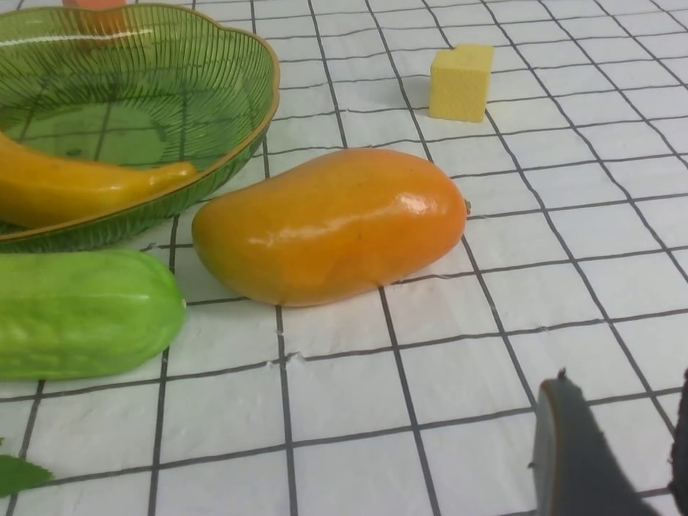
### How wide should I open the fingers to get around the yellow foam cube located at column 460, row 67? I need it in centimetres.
3.6

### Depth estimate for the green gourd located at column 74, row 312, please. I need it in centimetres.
23.8

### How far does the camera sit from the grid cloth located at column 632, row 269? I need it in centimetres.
31.4

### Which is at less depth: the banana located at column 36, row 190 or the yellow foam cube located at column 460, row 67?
banana

